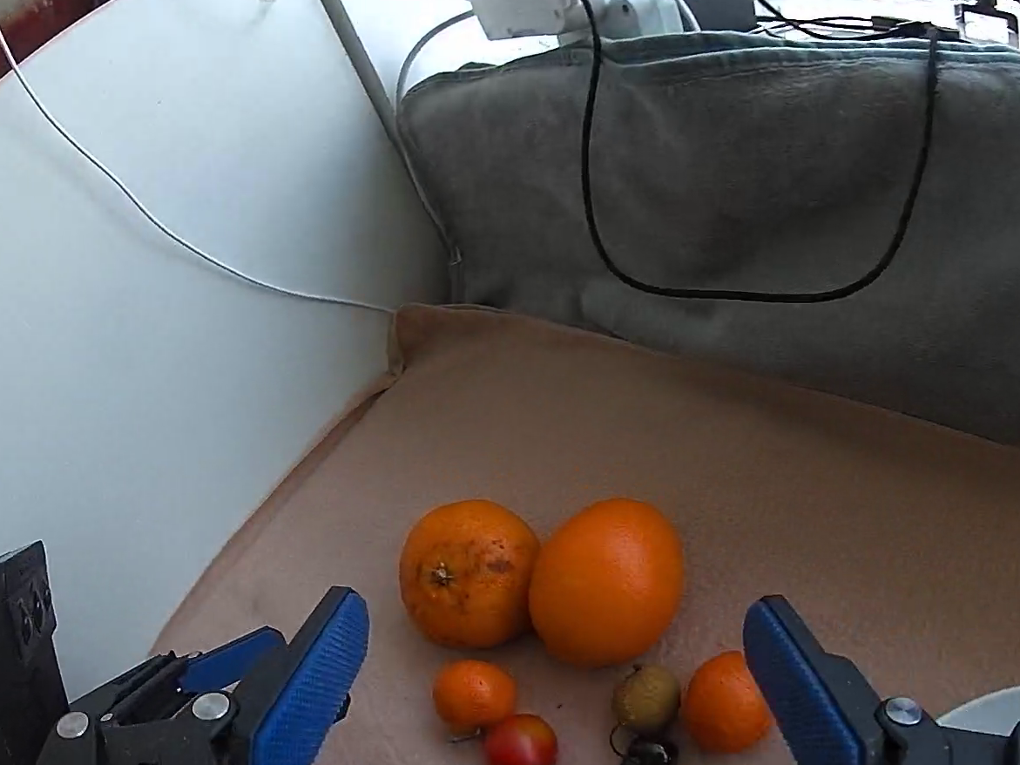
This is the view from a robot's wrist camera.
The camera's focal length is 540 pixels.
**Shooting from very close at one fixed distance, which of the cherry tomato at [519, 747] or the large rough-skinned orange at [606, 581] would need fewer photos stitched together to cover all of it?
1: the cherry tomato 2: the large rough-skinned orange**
1: the cherry tomato

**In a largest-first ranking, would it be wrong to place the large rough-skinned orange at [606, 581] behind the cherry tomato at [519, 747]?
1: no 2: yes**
2: yes

